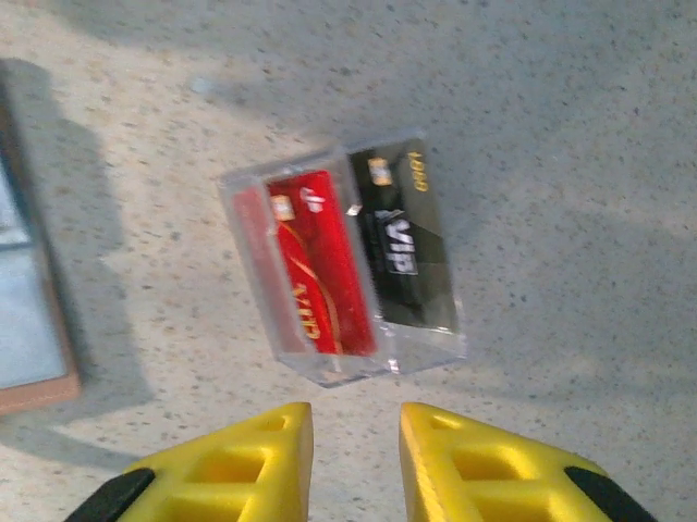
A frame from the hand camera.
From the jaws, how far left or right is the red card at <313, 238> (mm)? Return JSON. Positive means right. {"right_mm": -18}
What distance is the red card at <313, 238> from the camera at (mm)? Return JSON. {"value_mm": 188}
